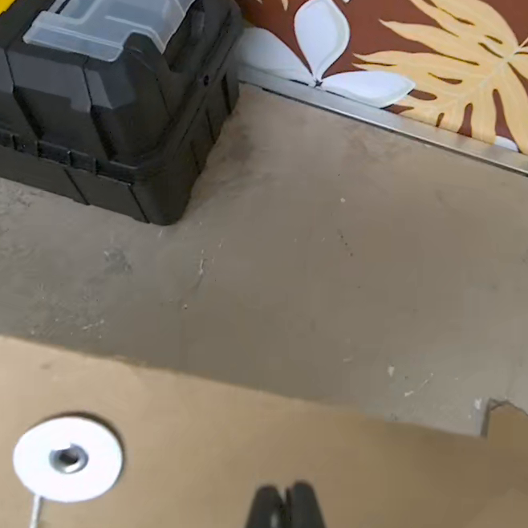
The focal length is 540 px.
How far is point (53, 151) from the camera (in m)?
0.456
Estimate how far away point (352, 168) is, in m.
0.564
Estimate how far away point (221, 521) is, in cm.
13.8
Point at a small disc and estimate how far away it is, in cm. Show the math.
Position in the image: (70, 448)
Opposite edges: (13, 458), (123, 458)
Span in the image = 123 − 13 = 110 px
Actual span ≈ 2.5 cm
Distance = focal length × actual span / span in the image = 540 × 2.5 / 110 = 12.3 cm
